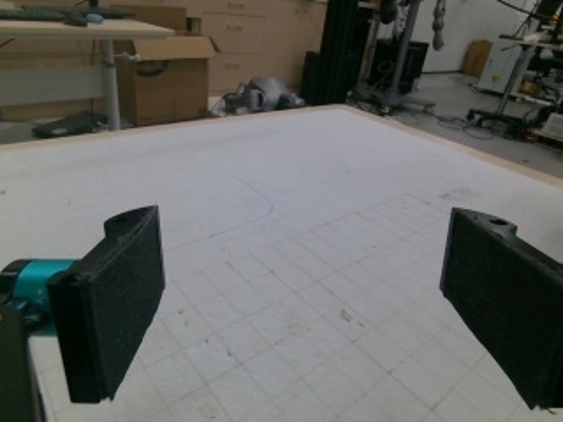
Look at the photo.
Depth check: which is nearer the camera, the spot at pixel (176, 72) or the spot at pixel (97, 317)?

I'd say the spot at pixel (97, 317).

distance from camera to the spot at pixel (280, 102), in cm?

The depth is 258 centimeters.

How far would I have to move to get from the spot at pixel (176, 72) to the spot at pixel (196, 21) in a straight line, in cm?

Somewhere around 50 centimeters.

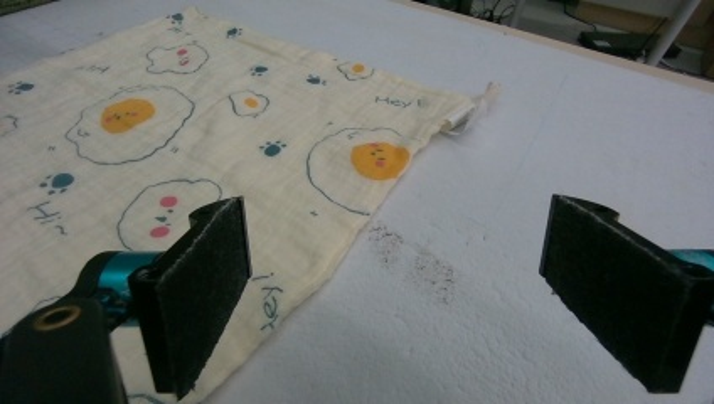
Depth check: which is nearer the camera, the spot at pixel (164, 233) or the spot at pixel (522, 157)?

I'd say the spot at pixel (164, 233).

distance from camera to the spot at pixel (251, 317), in cm?

The depth is 15 centimeters.

How far would I have to move to get from the spot at pixel (423, 280) to the spot at pixel (642, 260) in a straight line, in cm?

Somewhere around 11 centimeters.

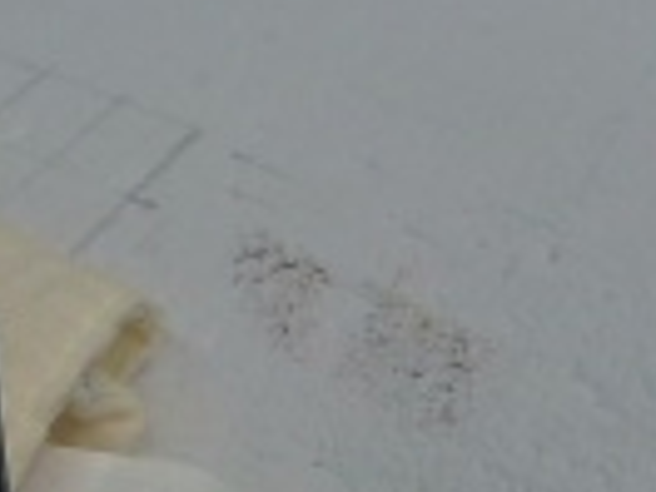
Depth check: which is nearer the camera, the spot at pixel (216, 285) or the spot at pixel (608, 474)?

I'd say the spot at pixel (608, 474).

distance from camera to the spot at pixel (67, 141), in cm?

The depth is 22 centimeters.

How far would I have to move to get from the spot at pixel (608, 474) to the spot at pixel (255, 275) in a straight line, in cm?

Somewhere around 7 centimeters.

